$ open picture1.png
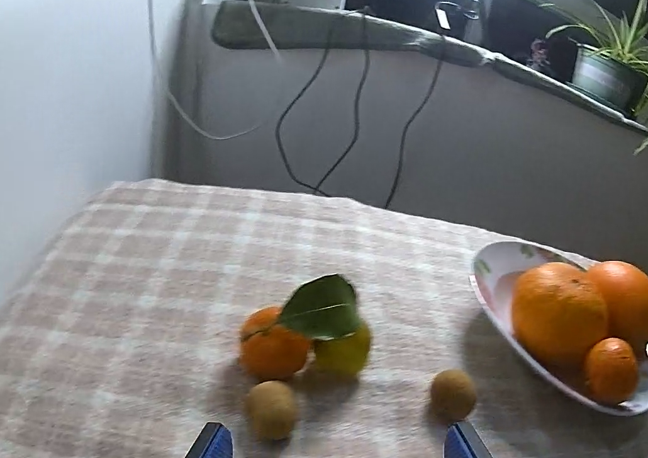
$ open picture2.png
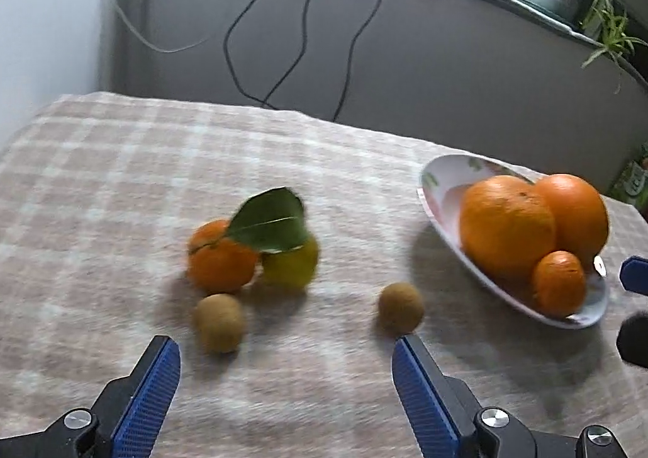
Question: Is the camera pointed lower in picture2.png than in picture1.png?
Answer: yes

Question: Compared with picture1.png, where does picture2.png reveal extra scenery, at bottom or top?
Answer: bottom

